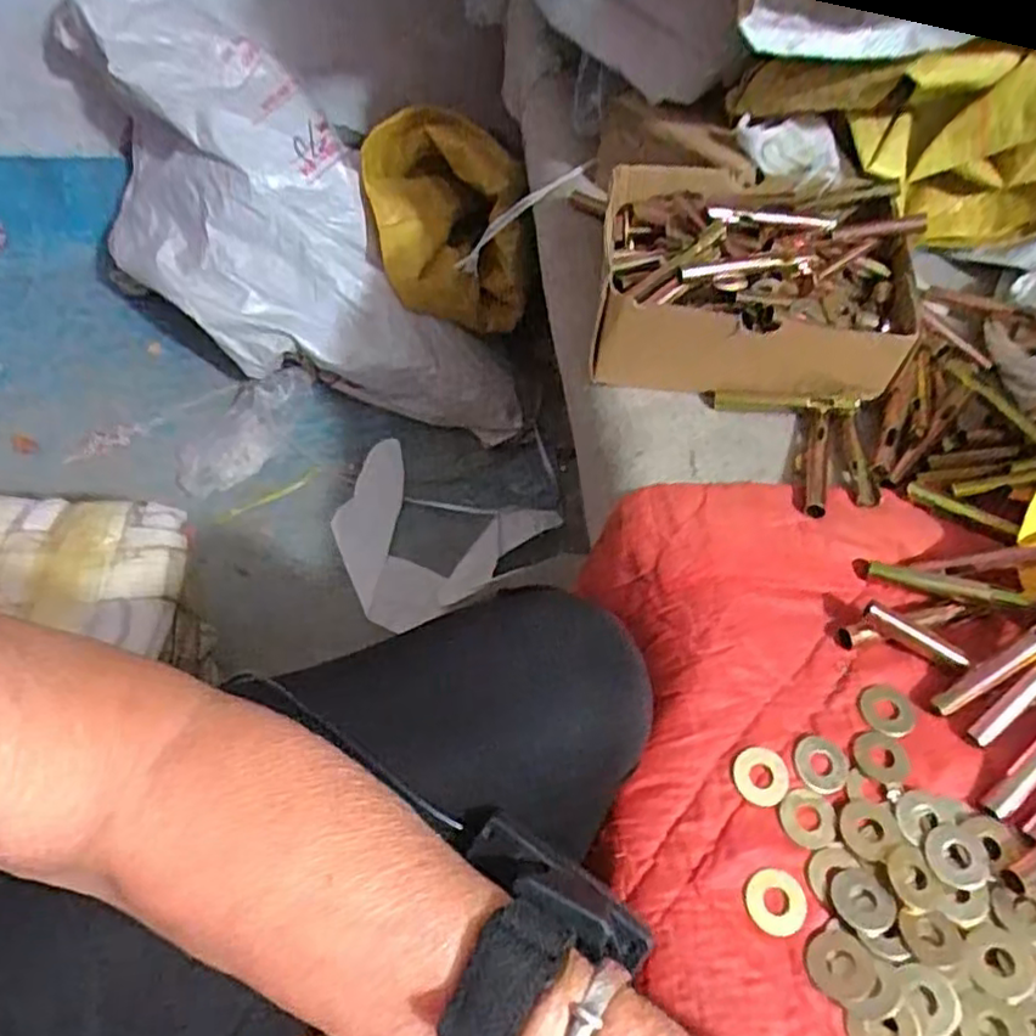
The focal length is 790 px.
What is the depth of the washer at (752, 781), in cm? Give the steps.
Endpoints: (760, 747), (760, 807)
Actual size ≈ 2.7 cm
Apparent size = 807 − 747 = 60 px
Depth = focal length × actual size / apparent size = 790 × 2.7 / 60 = 35.5 cm
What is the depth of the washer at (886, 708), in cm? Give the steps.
Endpoints: (859, 711), (915, 711)
Actual size ≈ 2.6 cm
Apparent size = 915 − 859 = 56 px
Depth = focal length × actual size / apparent size = 790 × 2.6 / 56 = 36.7 cm
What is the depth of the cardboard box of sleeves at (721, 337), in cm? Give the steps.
Endpoints: (602, 284), (915, 286)
Actual size ≈ 20.2 cm
Apparent size = √((915 − 602)² + (286 − 284)²) = 313 px
Depth = focal length × actual size / apparent size = 790 × 20.2 / 313 = 51.0 cm
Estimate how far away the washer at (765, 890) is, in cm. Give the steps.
Endpoints: (775, 868), (775, 937)
Actual size ≈ 2.8 cm
Apparent size = 937 − 868 = 69 px
Depth = focal length × actual size / apparent size = 790 × 2.8 / 69 = 32.1 cm
